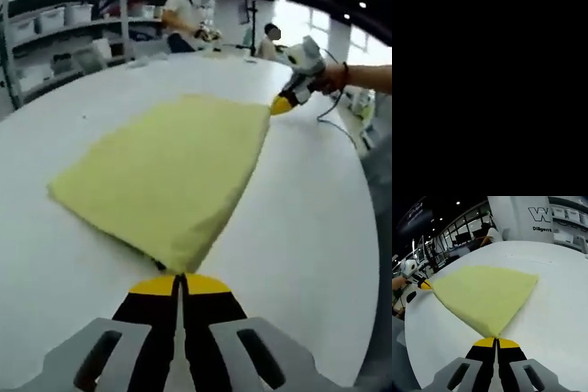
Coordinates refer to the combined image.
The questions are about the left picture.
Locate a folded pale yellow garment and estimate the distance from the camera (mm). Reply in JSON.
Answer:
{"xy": [168, 172], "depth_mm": 221}

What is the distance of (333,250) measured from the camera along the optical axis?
0.162m

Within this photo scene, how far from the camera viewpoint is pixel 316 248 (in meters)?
0.165

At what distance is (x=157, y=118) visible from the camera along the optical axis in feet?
1.057

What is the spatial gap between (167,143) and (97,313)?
0.229 m

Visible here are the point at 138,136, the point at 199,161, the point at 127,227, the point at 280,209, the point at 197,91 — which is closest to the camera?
the point at 127,227

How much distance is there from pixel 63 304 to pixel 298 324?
0.657 feet

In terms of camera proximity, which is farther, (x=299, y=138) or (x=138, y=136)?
(x=299, y=138)

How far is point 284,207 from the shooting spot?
0.198 m

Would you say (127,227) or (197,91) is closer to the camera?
(127,227)

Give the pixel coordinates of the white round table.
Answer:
[3,251]

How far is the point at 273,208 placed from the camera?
0.197 metres

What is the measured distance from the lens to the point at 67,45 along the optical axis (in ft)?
4.826

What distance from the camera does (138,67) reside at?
0.756 m

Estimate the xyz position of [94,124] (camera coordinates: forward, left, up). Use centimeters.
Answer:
(31.8, 20.0, 14.4)

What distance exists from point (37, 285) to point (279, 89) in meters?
0.794

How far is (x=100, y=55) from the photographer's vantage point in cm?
94.4

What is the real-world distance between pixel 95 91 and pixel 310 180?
64.8cm

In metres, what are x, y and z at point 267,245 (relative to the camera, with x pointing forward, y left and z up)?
(0.167, -0.069, -0.047)
